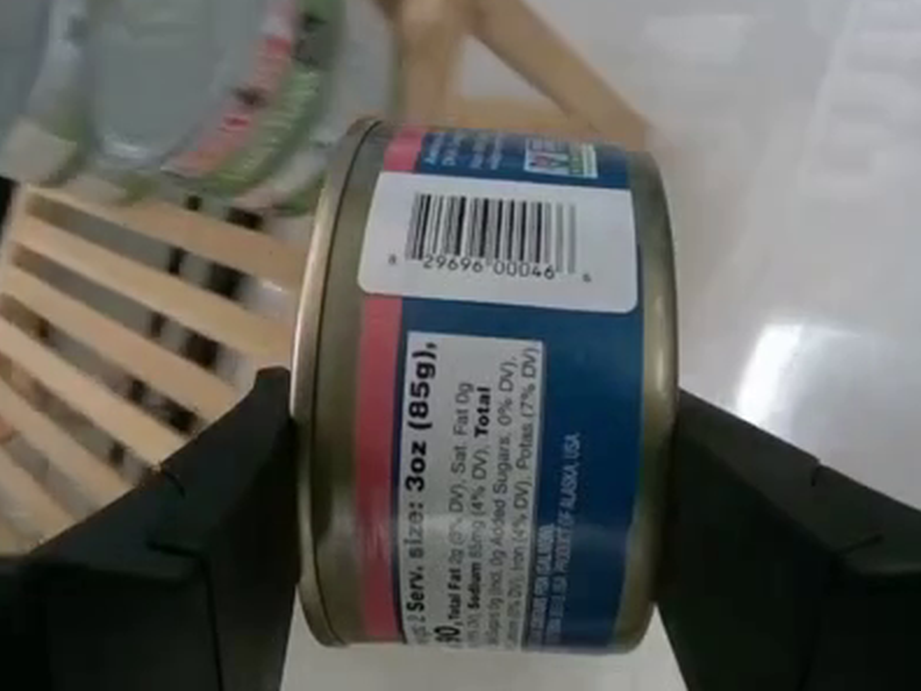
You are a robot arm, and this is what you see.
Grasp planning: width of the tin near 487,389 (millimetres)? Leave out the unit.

43

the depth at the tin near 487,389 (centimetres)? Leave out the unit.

8.3

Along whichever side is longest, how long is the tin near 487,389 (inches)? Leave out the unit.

2.6

